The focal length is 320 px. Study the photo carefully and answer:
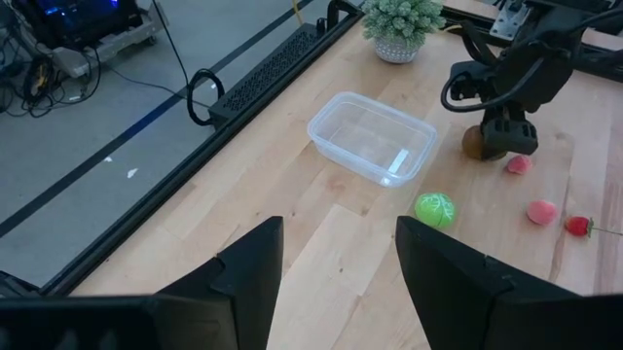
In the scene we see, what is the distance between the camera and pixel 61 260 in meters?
1.259

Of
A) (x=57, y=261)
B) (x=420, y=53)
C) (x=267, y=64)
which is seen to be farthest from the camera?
(x=57, y=261)

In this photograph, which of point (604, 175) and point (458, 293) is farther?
point (604, 175)

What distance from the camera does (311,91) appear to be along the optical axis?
0.591m

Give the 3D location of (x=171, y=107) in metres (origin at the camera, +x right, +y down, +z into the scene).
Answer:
(-0.801, -0.398, 1.768)

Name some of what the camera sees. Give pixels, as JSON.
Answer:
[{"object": "brown kiwi", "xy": [476, 145]}, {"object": "clear tupperware", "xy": [372, 137]}]

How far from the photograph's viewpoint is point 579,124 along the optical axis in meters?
0.542

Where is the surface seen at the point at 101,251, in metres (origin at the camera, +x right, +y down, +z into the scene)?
(-0.269, 0.093, 0.395)

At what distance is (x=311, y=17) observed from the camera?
2.355 m

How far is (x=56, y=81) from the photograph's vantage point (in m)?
1.845

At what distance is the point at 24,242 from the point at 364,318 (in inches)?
62.55

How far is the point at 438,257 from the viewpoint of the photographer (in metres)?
0.077

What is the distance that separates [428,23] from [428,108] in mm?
148

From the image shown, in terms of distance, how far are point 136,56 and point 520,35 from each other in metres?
2.294

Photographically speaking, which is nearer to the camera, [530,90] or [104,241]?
[530,90]

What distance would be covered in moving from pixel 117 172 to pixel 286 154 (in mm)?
1353

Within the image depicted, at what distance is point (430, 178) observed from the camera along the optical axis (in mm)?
476

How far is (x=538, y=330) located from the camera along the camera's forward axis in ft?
0.157
